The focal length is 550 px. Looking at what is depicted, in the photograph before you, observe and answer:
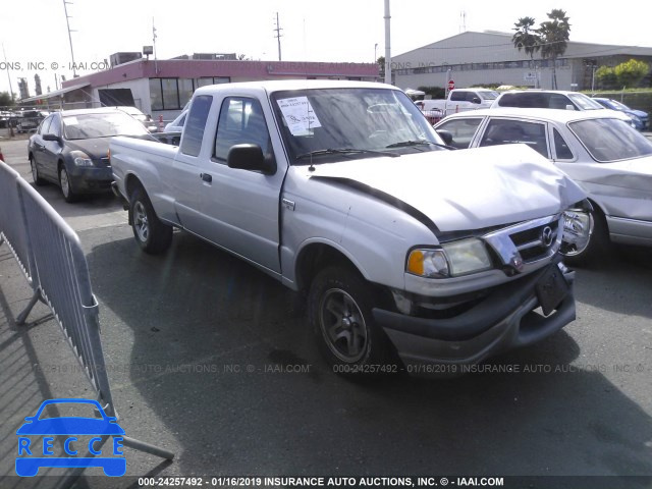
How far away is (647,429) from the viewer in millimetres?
3217

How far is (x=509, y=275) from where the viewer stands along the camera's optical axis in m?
3.28

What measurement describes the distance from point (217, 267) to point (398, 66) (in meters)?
70.3

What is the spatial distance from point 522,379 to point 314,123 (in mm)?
2420

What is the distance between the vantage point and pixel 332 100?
4.52 m

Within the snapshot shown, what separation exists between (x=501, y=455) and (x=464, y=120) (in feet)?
17.5

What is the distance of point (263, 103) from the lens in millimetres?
4414

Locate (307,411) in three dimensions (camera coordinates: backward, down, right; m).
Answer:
(-3.47, 1.05, -0.12)

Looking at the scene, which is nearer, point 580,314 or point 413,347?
point 413,347

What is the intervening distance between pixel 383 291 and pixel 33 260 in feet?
10.1

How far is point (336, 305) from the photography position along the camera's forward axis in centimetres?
371

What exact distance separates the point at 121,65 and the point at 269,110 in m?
36.6

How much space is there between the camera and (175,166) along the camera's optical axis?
18.2ft

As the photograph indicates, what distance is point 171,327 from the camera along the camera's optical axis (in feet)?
15.4

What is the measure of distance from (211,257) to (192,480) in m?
3.90

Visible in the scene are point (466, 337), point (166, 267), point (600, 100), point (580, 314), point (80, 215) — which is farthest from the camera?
point (600, 100)

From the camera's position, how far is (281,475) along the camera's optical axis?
9.57 ft

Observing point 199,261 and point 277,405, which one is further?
point 199,261

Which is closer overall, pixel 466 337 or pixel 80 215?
pixel 466 337

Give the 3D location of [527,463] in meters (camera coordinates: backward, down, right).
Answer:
(-2.97, 1.18, 1.08)

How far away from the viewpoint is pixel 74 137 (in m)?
10.7

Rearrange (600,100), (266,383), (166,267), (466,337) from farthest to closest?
(600,100), (166,267), (266,383), (466,337)

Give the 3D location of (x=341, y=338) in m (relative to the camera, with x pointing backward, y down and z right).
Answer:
(-3.71, 0.63, 0.11)
